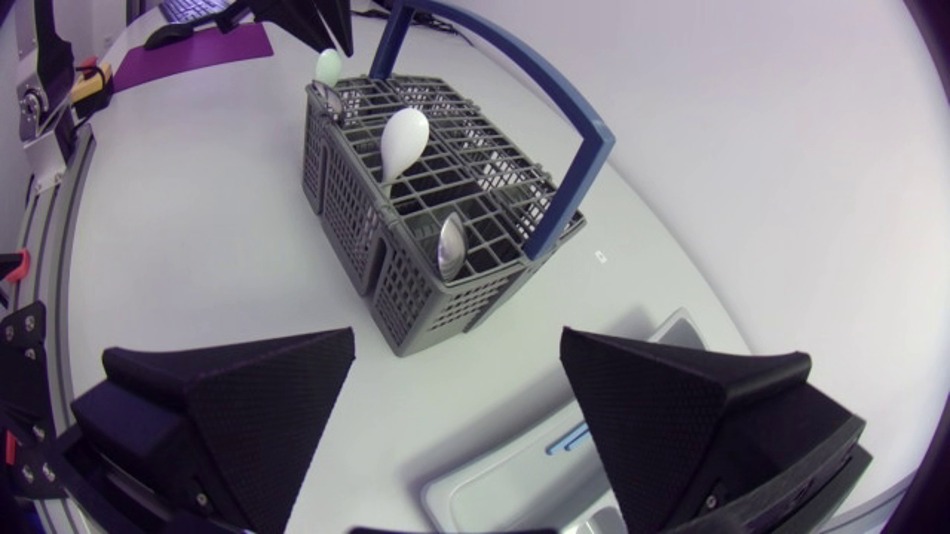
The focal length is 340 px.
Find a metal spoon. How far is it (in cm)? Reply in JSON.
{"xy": [450, 244], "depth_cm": 15.8}
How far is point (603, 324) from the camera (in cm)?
36.2
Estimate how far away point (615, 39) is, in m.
0.549
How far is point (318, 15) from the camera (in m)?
0.208
